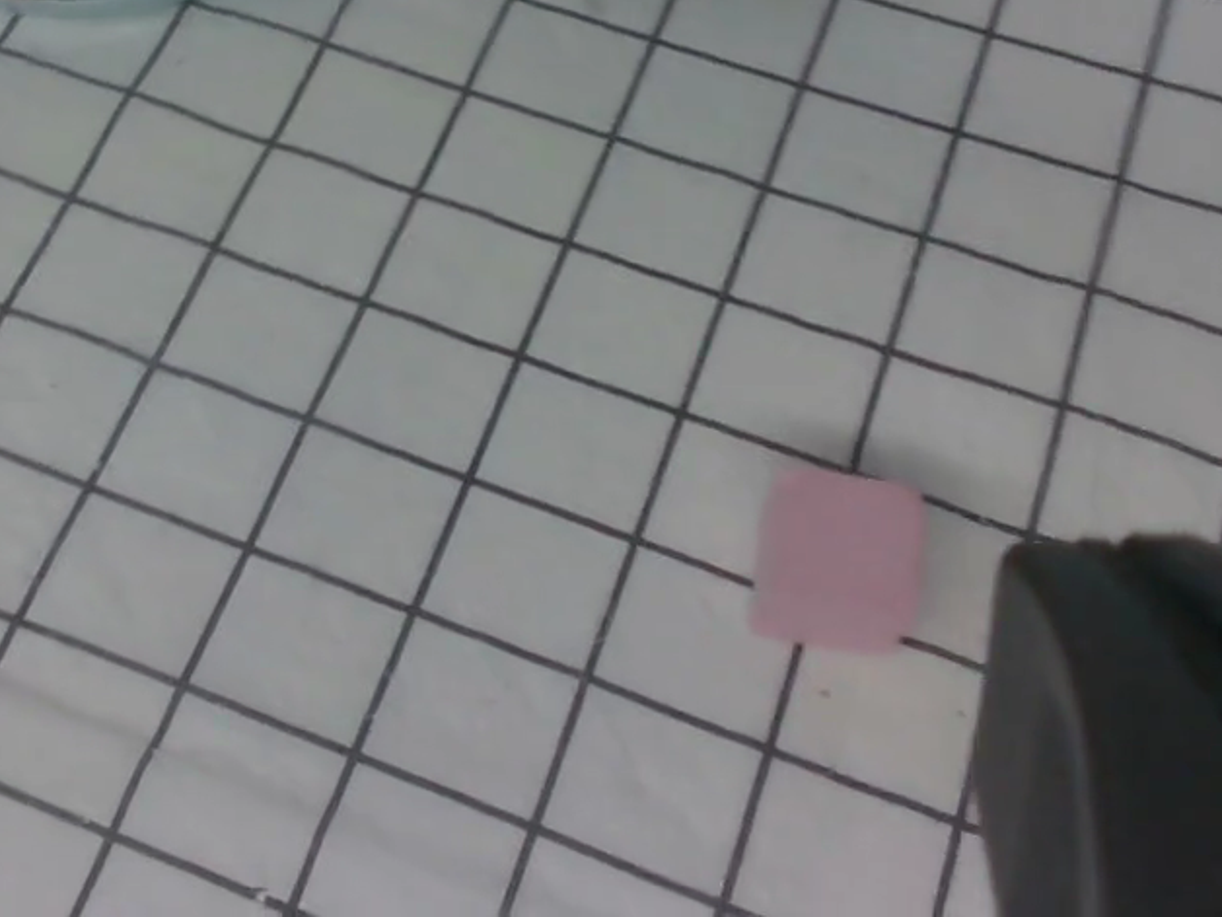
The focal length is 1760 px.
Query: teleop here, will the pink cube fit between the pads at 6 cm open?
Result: yep
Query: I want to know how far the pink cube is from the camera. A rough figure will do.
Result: 44 cm
